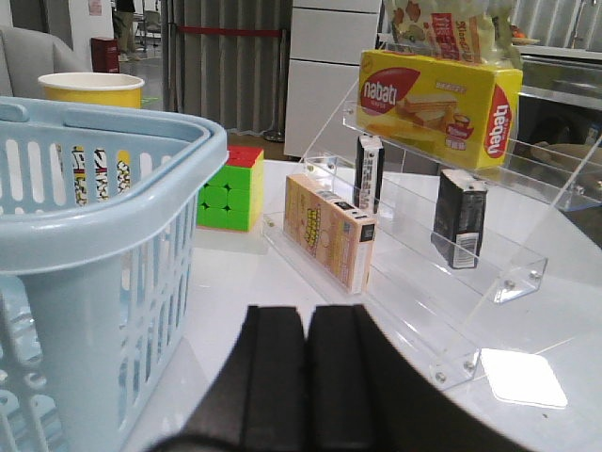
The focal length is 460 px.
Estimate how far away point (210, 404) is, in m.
0.078
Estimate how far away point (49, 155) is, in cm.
39.0
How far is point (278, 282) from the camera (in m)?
0.505
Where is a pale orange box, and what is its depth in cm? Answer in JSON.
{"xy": [329, 231], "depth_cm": 49.9}
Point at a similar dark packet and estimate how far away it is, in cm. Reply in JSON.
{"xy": [369, 169], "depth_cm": 48.8}
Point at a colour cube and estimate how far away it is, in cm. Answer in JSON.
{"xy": [230, 188], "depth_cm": 59.1}
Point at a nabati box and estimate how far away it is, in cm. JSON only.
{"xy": [437, 94], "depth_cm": 46.2}
